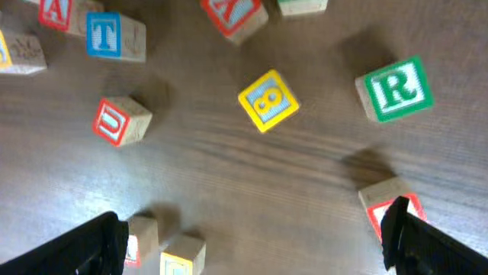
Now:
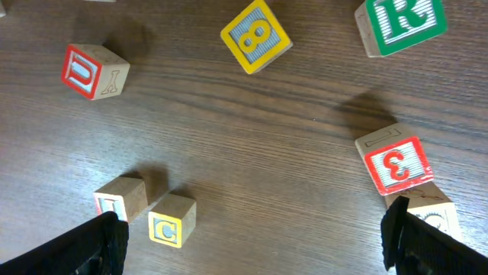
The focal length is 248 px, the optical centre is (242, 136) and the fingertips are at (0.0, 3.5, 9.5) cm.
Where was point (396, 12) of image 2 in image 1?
[390, 87]
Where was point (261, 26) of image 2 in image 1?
[274, 92]
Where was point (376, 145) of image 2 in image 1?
[378, 198]
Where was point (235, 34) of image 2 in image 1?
[251, 98]
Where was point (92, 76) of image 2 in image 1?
[120, 126]
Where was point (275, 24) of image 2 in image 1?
[286, 92]
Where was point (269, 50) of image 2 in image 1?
[281, 113]
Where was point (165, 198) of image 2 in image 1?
[177, 240]
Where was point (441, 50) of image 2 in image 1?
[432, 115]
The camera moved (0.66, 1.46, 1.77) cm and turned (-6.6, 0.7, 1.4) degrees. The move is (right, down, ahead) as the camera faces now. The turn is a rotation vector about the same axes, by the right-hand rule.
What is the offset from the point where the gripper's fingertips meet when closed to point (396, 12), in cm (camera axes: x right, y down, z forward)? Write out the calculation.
Same point in image 1: (390, 87)
Lens distortion: small
Without the rotation = (390, 87) rotated by (6.6, -0.7, -1.4) degrees = (389, 53)
Shift in y = 53 - 12 = 41 px
Pixels from centre = 53 - 136 = -83 px
Depth = (focal length * move down - pixels from centre * move ahead) / shift = (248 * 1.46 - (-83) * 1.77) / 41 = (362.08 - (-146.91)) / 41 = 508.99 / 41 = 12.4 cm
Right of the camera = (x - centre x) * depth / focal length = (396 - 242) * 12.4 / 248 = 7.7 cm
Down from the camera = (y - centre y) * depth / focal length = (12 - 136) * 12.4 / 248 = -6.2 cm
Offset = (right, down, depth) - fingertips = (7.7, -6.2, 12.4) - (0.0, 3.5, 9.5) = (7.7, -9.7, 2.9) cm
Between the fingers? no
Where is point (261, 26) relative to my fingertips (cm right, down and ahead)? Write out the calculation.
Same point in image 1: (274, 92)
Lens distortion: small
Without the rotation = (274, 92) rotated by (6.6, -0.7, -1.4) degrees = (270, 61)
Shift in y = 61 - 26 = 35 px
Pixels from centre = 61 - 136 = -75 px
Depth = (focal length * move down - pixels from centre * move ahead) / shift = (248 * 1.46 - (-75) * 1.77) / 35 = (362.08 - (-132.75)) / 35 = 494.83 / 35 = 14.1 cm
Right of the camera = (x - centre x) * depth / focal length = (261 - 242) * 14.1 / 248 = 1.1 cm
Down from the camera = (y - centre y) * depth / focal length = (26 - 136) * 14.1 / 248 = -6.3 cm
Offset = (right, down, depth) - fingertips = (1.1, -6.3, 14.1) - (0.0, 3.5, 9.5) = (1.1, -9.8, 4.6) cm
Between the fingers? no
